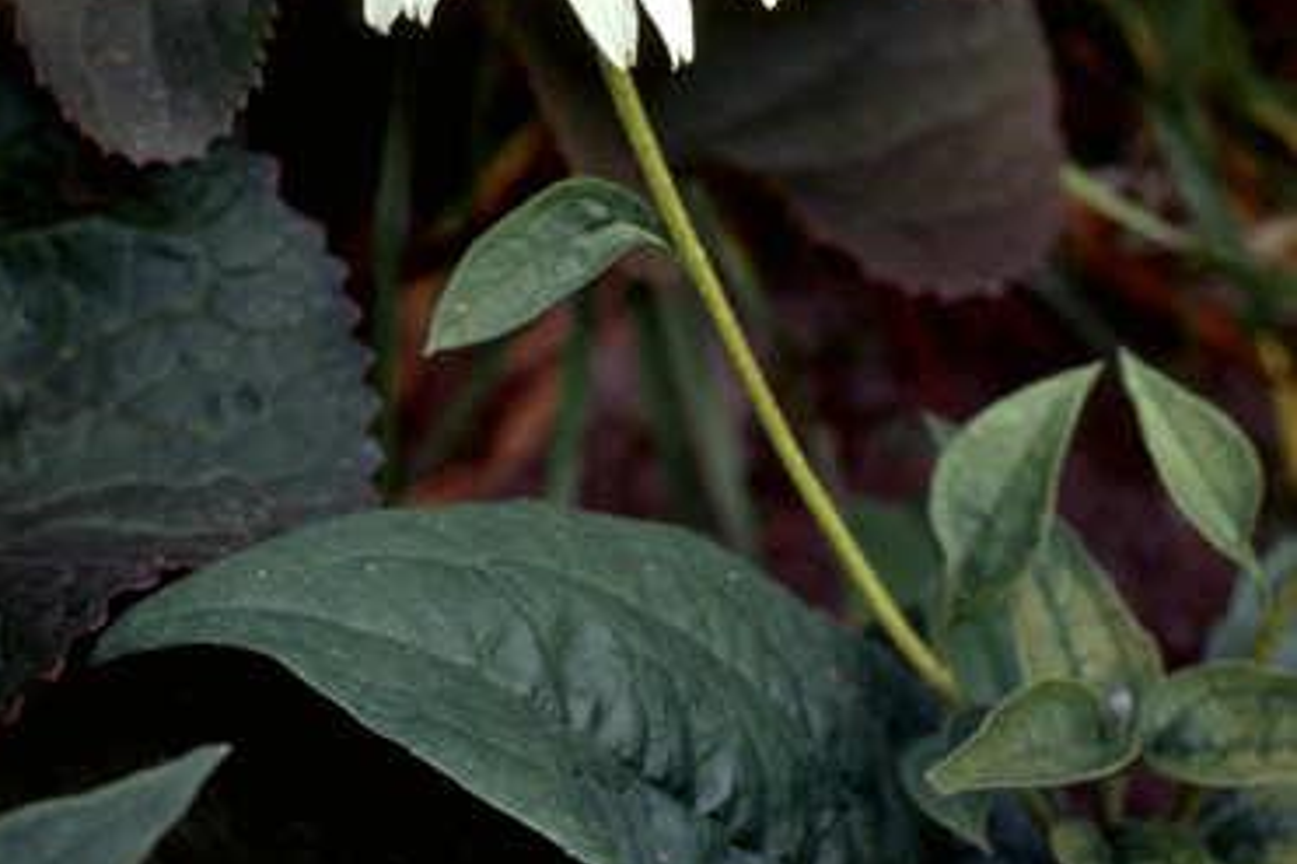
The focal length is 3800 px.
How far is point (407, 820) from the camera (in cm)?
50.2
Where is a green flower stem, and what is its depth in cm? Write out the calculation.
Position in the image: (763, 393)
Edge pixels: (603, 64), (952, 701)
Size in the image = sqrt((952 - 603)**2 + (701 - 64)**2) = 726 px
True size ~ 9.1 cm
Depth = focal length * true size / size in the image = 3800 * 9.1 / 726 = 47.6 cm
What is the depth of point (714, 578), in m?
0.52
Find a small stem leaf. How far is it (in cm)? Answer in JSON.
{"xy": [634, 736], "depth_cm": 49.2}
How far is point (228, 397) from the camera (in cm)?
53.6
